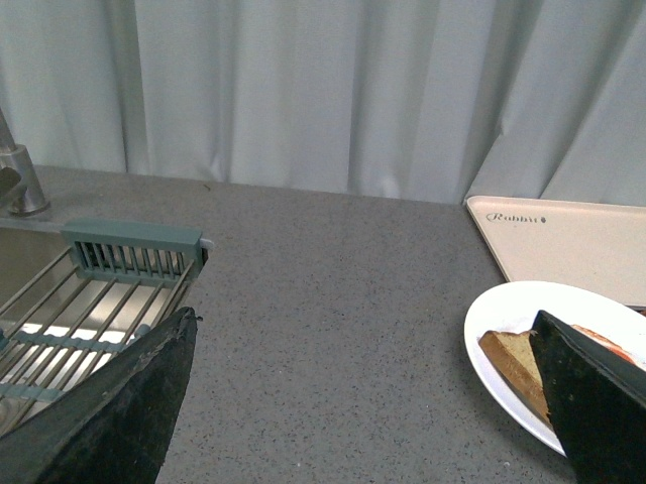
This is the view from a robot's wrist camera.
pixel column 436, row 258 camera depth: 56 cm.
dist the grey-green rack at column 131, row 247 to the metal tap at column 15, row 176: 21 cm.
lens-to-pixel column 536, row 354 distance: 10 cm.
